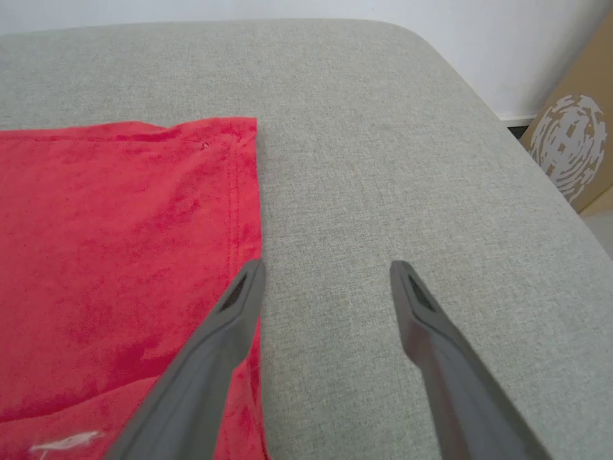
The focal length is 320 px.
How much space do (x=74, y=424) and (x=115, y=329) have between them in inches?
1.57

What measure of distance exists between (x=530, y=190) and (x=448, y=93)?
123 mm

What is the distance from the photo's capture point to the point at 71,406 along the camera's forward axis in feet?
0.417

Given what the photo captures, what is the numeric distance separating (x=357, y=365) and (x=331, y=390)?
18 mm

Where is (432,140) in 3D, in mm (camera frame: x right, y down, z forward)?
(100, -71, 248)

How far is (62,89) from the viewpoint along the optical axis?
0.260 metres

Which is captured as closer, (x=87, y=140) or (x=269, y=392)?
(x=269, y=392)

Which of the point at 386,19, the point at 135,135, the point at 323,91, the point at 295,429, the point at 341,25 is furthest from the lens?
the point at 386,19

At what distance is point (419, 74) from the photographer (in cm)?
31.0

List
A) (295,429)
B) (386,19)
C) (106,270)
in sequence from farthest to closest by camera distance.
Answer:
(386,19), (106,270), (295,429)

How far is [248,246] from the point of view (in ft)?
0.574

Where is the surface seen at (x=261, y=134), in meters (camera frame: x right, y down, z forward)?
(-0.031, -0.067, 0.232)

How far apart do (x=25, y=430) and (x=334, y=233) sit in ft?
0.533

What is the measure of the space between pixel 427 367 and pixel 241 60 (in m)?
0.305

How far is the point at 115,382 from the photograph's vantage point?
133 millimetres

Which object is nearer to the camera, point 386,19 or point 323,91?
point 323,91

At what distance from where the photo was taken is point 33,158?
0.671ft

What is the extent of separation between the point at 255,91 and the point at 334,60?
3.74 inches

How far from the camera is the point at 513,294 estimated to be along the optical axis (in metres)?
0.177

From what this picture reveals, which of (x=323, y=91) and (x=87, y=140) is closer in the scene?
(x=87, y=140)

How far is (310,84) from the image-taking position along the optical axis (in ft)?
0.913

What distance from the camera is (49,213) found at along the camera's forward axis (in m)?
0.180

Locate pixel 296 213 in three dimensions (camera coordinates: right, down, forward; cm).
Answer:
(-0.6, -1.0, 19.3)
